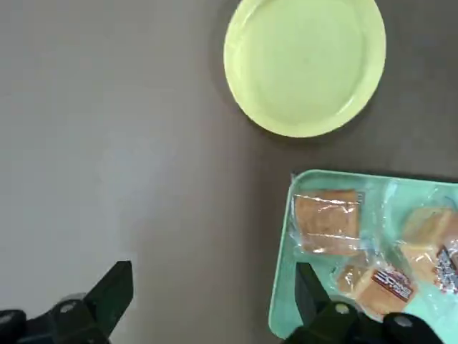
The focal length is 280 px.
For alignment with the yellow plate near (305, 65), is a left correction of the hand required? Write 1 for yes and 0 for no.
0

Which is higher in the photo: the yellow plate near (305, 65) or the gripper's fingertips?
The yellow plate near (305, 65) is higher in the photo.

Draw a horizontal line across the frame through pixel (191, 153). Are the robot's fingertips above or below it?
In the frame, the robot's fingertips are below pixel (191, 153).

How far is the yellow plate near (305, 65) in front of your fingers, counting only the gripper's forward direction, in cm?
Something like 20cm.

